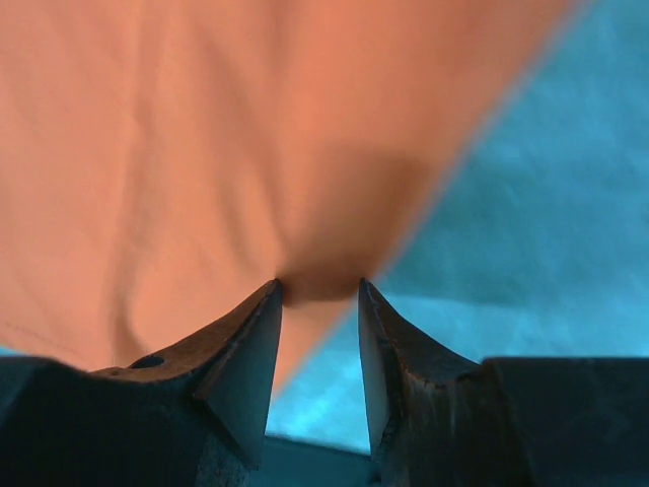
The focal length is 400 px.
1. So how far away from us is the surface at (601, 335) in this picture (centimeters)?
15.4 centimeters
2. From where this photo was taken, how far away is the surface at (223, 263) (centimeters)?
16.2 centimeters
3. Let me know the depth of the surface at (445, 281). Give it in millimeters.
151 millimeters
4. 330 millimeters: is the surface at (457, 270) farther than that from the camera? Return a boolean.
false
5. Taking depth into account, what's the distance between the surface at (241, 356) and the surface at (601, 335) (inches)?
5.6 inches
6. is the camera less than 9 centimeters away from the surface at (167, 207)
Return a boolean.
false
